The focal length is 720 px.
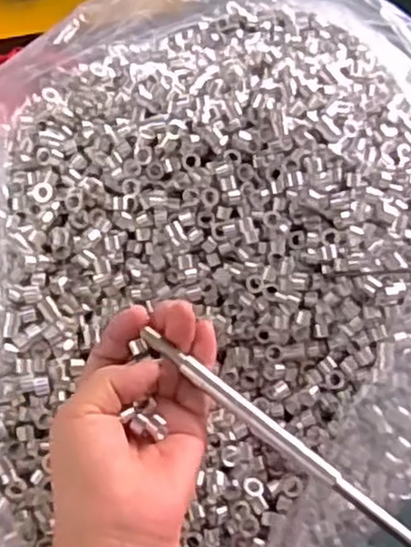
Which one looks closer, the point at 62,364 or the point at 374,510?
the point at 374,510

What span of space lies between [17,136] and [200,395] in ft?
0.764

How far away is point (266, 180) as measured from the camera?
0.478 meters

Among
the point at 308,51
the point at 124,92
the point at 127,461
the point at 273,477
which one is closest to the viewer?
the point at 127,461

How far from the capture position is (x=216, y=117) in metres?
0.476

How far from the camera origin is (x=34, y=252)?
46.6 cm

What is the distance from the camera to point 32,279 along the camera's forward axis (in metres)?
0.465

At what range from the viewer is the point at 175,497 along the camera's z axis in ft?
1.201

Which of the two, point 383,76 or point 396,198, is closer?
point 396,198

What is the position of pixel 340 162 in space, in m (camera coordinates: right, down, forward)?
(0.089, -0.073, 0.471)

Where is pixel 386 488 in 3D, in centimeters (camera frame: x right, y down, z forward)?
(10.6, 12.6, 42.0)

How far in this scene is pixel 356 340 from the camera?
0.453 metres

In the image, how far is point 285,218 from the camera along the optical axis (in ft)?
1.554

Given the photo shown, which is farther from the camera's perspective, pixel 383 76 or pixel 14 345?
pixel 383 76

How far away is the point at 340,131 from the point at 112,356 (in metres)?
0.212

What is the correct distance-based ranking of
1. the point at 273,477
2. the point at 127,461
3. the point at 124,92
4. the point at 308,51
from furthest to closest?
the point at 308,51 → the point at 124,92 → the point at 273,477 → the point at 127,461

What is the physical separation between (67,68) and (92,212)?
0.154 meters

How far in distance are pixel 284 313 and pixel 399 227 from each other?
94mm

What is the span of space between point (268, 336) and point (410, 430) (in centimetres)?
10.5

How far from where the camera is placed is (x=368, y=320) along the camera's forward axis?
1.465 ft

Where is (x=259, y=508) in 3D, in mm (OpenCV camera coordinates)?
(33, 143, 439)

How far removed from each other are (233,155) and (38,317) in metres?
0.164

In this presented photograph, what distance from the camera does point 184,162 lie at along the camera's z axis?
476mm
